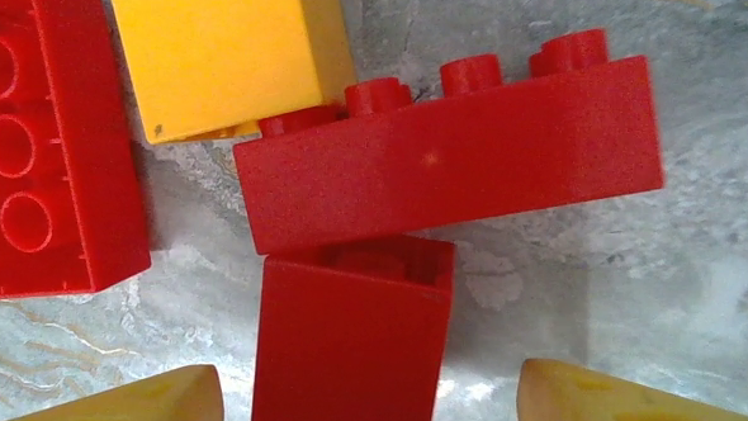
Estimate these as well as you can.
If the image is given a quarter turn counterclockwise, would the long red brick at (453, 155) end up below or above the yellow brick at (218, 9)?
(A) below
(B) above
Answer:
(B) above
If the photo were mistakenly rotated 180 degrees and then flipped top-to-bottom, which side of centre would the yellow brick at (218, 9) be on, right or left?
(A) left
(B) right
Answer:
(B) right
